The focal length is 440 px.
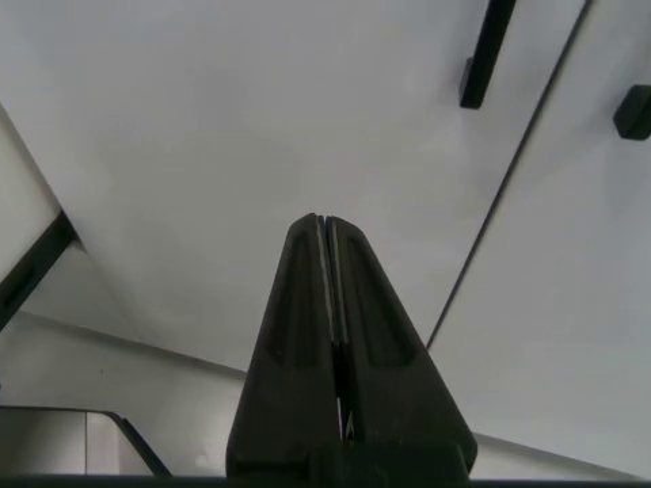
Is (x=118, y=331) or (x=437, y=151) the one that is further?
(x=118, y=331)

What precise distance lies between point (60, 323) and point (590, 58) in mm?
865

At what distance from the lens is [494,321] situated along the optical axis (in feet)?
1.460

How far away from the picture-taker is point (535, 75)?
25.3 centimetres

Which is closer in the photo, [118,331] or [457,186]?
[457,186]

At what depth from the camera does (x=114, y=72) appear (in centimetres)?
29.7

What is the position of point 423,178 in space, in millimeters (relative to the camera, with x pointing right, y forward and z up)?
(70, 324, 47)

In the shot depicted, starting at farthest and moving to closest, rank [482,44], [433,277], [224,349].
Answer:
[224,349] > [433,277] > [482,44]

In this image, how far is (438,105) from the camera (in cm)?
27.7

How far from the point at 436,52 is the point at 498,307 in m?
0.260

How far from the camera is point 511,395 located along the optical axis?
553 millimetres

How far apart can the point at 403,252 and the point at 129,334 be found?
1.551 feet

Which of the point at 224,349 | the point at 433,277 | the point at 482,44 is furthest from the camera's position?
the point at 224,349

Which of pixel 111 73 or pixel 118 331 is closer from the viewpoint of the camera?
pixel 111 73

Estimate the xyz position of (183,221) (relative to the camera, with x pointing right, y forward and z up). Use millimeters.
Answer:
(-135, 414, 21)

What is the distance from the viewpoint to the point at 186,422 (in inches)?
27.22

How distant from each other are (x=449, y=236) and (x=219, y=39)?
0.742 ft

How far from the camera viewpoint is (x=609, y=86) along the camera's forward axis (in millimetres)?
251

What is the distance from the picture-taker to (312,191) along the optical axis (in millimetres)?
353

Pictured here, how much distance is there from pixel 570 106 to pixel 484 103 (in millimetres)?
46

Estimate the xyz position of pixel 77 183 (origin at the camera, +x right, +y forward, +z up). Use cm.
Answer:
(-23.3, 40.1, 5.7)

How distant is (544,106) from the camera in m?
0.269

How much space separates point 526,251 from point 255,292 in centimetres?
27.0
